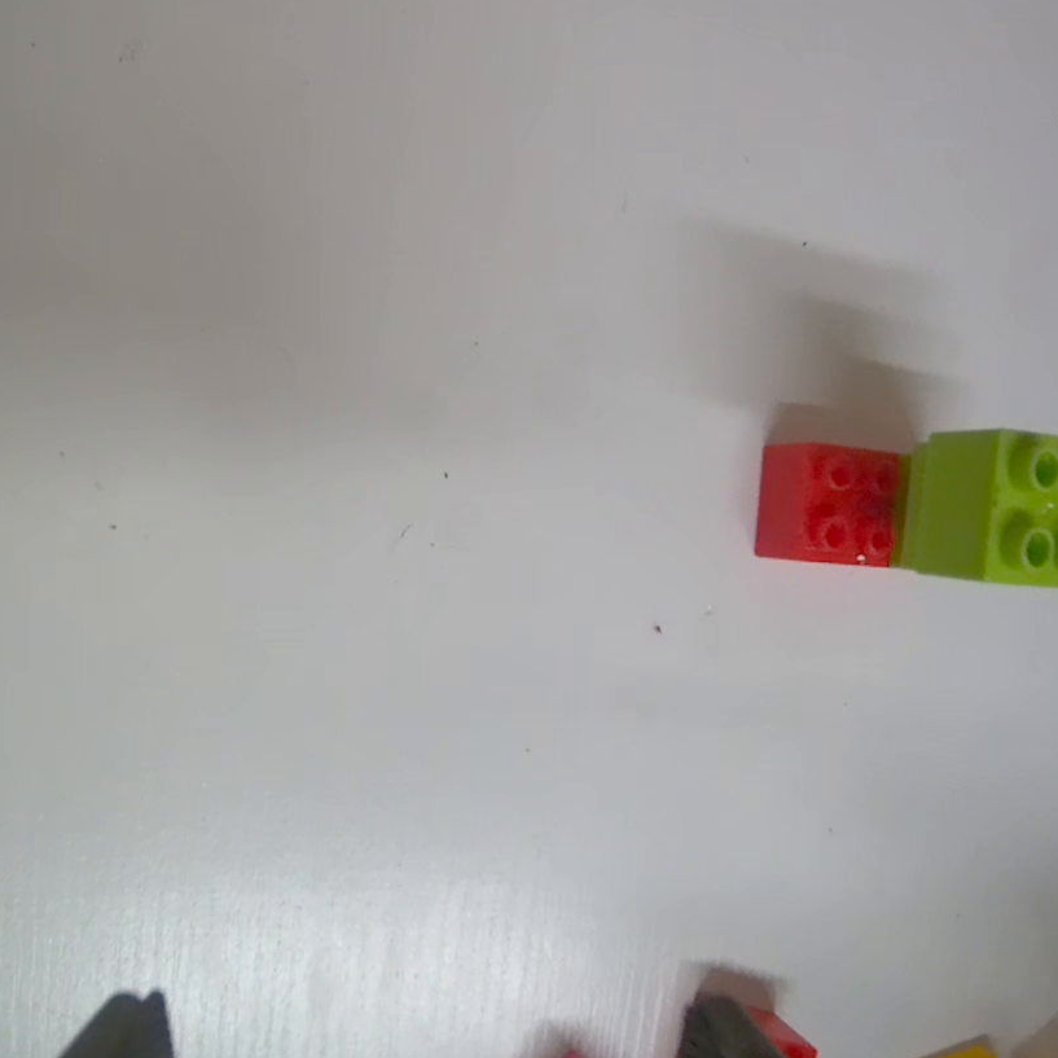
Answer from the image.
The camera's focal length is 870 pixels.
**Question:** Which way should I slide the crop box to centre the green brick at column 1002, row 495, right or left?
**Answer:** right

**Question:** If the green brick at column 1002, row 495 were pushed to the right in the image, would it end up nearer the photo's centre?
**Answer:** no

